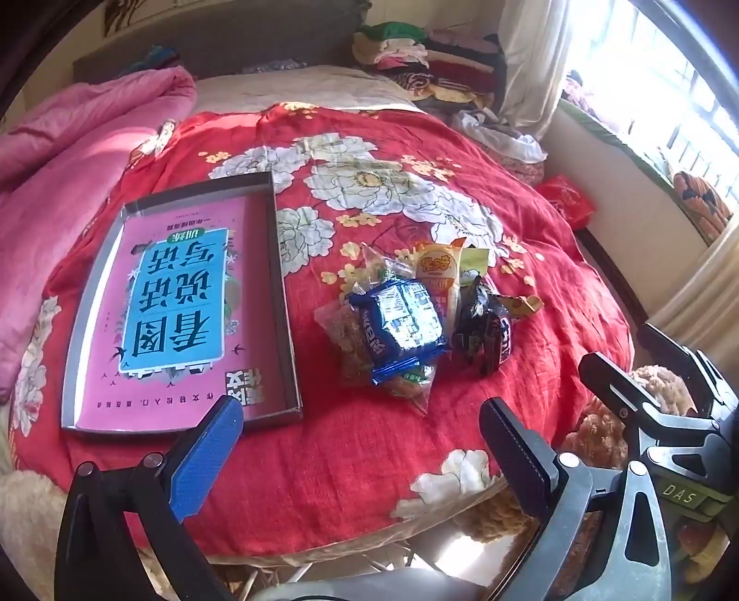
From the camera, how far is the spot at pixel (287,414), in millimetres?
175mm
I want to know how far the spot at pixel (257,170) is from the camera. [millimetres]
370mm
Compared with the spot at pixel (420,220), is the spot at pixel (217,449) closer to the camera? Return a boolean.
true
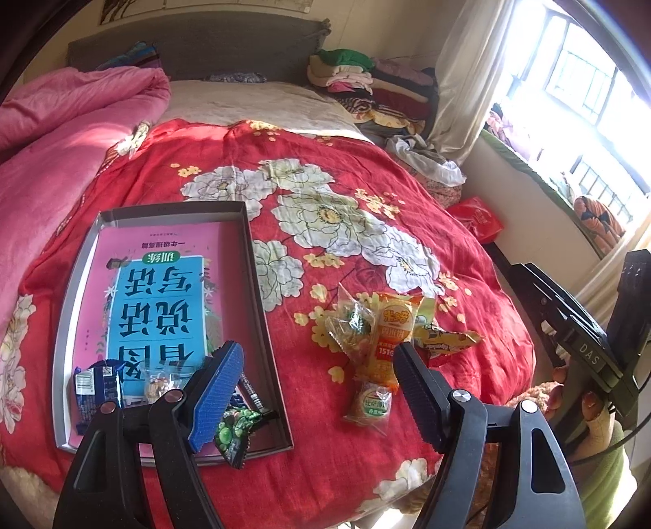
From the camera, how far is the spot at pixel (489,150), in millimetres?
1258mm
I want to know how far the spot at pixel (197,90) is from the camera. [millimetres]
916mm
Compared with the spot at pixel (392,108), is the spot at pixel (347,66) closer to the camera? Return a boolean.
true
